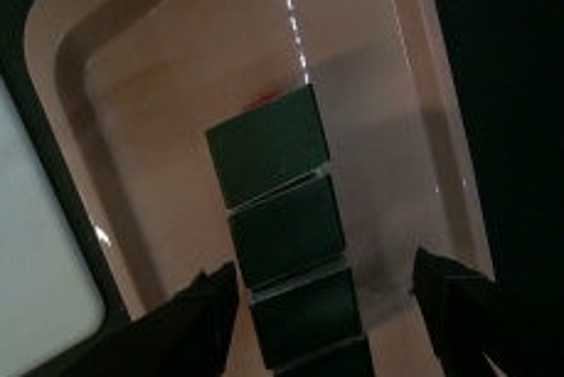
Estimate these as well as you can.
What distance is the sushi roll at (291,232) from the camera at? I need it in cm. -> 12.8cm
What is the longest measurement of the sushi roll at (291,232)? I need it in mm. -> 35mm
